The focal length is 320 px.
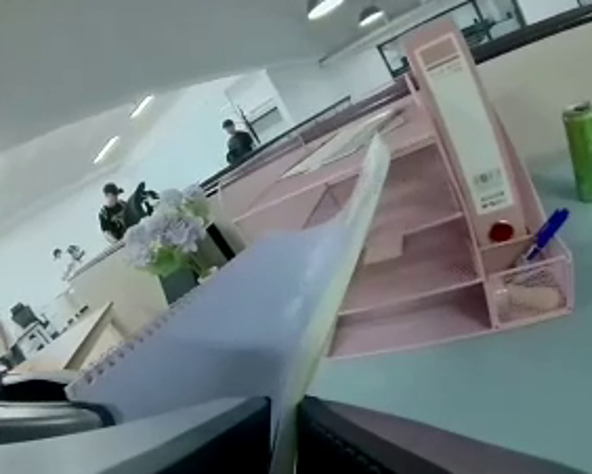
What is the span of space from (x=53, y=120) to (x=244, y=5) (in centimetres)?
295.3

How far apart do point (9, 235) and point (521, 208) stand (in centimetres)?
683.7

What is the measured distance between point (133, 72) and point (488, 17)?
629.9cm

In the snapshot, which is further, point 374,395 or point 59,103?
point 59,103

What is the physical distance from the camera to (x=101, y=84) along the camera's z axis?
2.541 m

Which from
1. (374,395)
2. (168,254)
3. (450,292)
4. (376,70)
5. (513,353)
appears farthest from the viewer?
(376,70)

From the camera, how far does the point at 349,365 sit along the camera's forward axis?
397mm

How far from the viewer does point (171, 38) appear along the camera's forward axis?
3050mm

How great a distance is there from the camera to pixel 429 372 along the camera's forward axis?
12.83 inches

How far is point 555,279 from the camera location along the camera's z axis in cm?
27.7

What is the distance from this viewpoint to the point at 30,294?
4665 mm

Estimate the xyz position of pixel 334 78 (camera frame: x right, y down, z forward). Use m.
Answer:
(0.848, -3.438, 6.455)

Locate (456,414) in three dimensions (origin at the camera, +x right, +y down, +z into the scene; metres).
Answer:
(0.156, 0.170, 0.263)

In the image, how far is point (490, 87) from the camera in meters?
0.573

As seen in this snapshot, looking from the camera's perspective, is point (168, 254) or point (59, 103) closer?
point (168, 254)

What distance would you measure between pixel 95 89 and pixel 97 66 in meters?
0.220

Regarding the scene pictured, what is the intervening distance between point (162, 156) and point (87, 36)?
11.075 feet

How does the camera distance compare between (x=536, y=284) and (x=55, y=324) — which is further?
(x=55, y=324)

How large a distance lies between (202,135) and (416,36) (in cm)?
564.9

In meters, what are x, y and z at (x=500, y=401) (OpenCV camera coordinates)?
(0.194, 0.154, 0.249)

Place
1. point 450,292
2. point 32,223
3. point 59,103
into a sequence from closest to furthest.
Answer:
point 450,292, point 59,103, point 32,223

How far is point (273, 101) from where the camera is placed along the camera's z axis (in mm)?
5123

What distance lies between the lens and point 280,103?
16.760 feet
